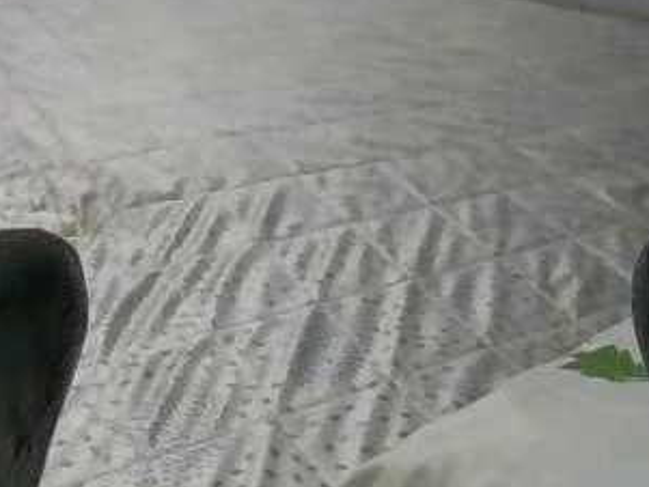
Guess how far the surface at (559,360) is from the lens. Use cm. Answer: Approximately 51.4 centimetres.
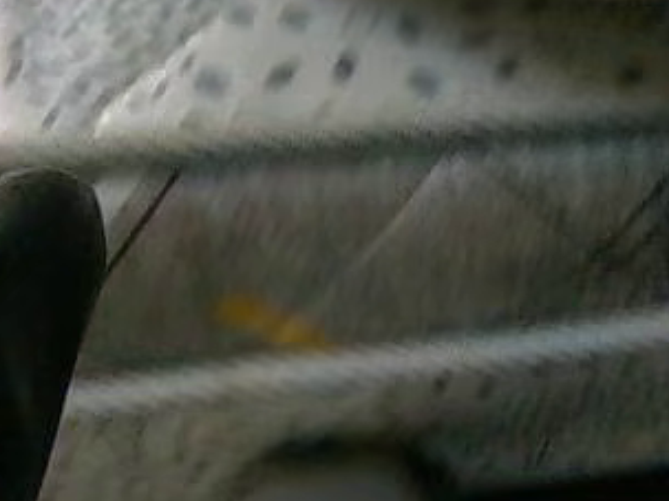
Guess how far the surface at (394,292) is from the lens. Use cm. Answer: Approximately 23.2 centimetres.
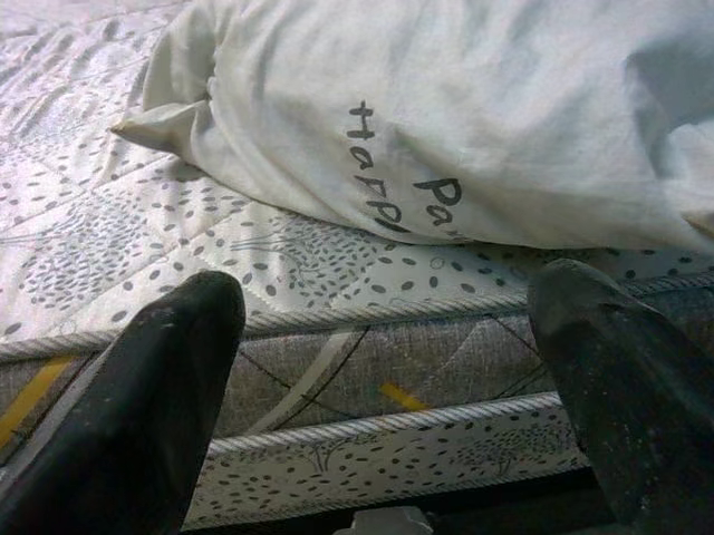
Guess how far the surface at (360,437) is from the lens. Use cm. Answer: Approximately 28.0 centimetres.
